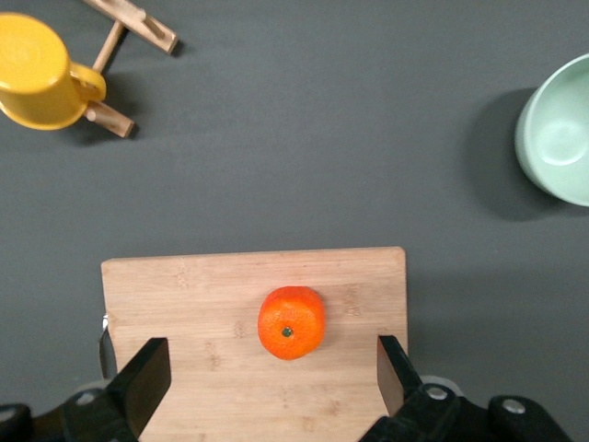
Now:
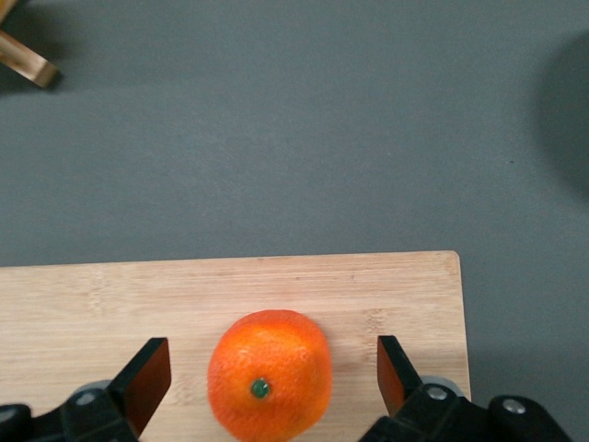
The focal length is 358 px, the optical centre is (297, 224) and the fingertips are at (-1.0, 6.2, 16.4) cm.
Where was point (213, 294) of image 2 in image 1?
[253, 275]
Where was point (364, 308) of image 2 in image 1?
[345, 283]
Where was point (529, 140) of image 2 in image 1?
[459, 172]
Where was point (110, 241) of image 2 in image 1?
[185, 241]
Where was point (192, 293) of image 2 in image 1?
[241, 275]
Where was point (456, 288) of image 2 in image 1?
[402, 271]
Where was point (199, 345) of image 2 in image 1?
[246, 305]
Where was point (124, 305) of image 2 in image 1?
[200, 282]
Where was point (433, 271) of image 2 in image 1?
[388, 261]
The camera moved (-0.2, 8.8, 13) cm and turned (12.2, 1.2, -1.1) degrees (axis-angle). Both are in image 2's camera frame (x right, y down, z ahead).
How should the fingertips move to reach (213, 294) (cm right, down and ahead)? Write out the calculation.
In image 1: (253, 275)
Lens distortion: small
Corrected for the turn = (253, 275) rotated by (-12.2, -1.2, 1.1) degrees = (241, 356)
Shift in y = 356 − 294 = 62 px
Pixels from centre = 356 − 224 = 132 px
Depth = (focal length × move down − pixels from centre × move ahead) / shift = (358 × 8.8 − 132 × 13) / 62 = (3150.4 − 1716) / 62 = 1434.4 / 62 = 23.1 cm
Right of the camera = (x − centre x) × depth / focal length = (213 − 297) × 23.1 / 358 = -5.4 cm
Down from the camera = (y − centre y) × depth / focal length = (294 − 224) × 23.1 / 358 = 4.5 cm
Offset = (right, down, depth) − fingertips = (-5.4, 4.5, 23.1) − (-1.0, 6.2, 16.4) = (-4.4, -1.7, 6.7) cm
Would closing now pinch that exact spot? no
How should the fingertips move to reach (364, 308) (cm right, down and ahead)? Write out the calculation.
In image 1: (345, 283)
Lens distortion: small
Corrected for the turn = (345, 283) rotated by (-12.2, -1.2, 1.1) degrees = (338, 366)
Shift in y = 366 − 308 = 58 px
Pixels from centre = 366 − 224 = 142 px
Depth = (focal length × move down − pixels from centre × move ahead) / shift = (358 × 8.8 − 142 × 13) / 58 = (3150.4 − 1846) / 58 = 1304.4 / 58 = 22.5 cm
Right of the camera = (x − centre x) × depth / focal length = (364 − 297) × 22.5 / 358 = 4.2 cm
Down from the camera = (y − centre y) × depth / focal length = (308 − 224) × 22.5 / 358 = 5.3 cm
Offset = (right, down, depth) − fingertips = (4.2, 5.3, 22.5) − (-1.0, 6.2, 16.4) = (5.2, -0.9, 6.1) cm
Would closing now pinch that exact spot? no
